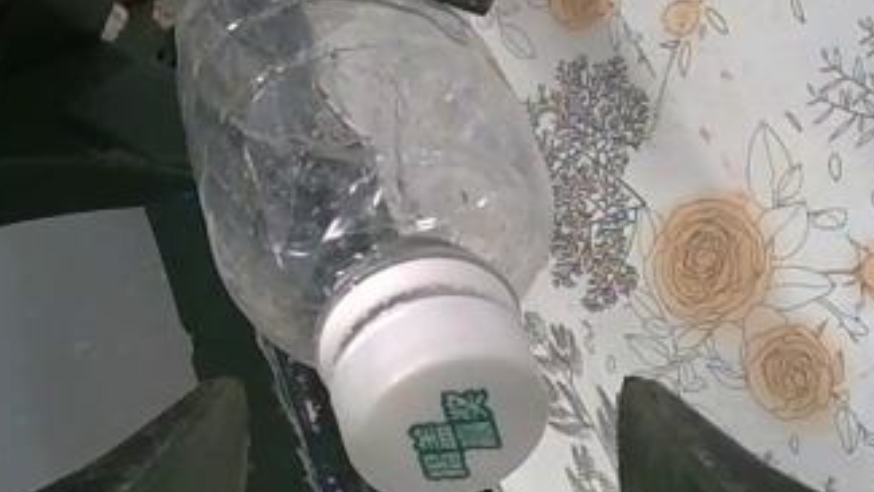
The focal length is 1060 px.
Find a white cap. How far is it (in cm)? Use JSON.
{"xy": [431, 375], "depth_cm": 14.0}
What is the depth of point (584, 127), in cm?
35.3
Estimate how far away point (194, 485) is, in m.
0.116
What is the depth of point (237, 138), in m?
0.183
